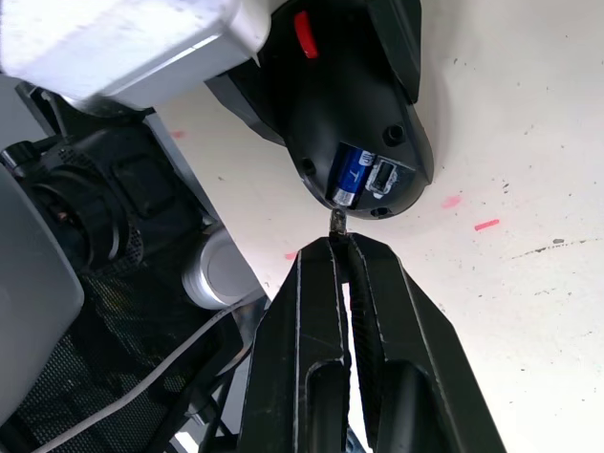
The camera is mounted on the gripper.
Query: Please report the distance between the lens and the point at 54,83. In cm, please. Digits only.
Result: 7.0
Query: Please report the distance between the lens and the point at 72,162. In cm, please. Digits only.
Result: 33.2
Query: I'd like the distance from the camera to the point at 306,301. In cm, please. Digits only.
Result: 7.0
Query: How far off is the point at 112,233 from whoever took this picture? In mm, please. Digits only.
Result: 328
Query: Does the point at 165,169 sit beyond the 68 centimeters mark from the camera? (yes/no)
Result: No.
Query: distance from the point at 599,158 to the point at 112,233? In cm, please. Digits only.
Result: 34.1
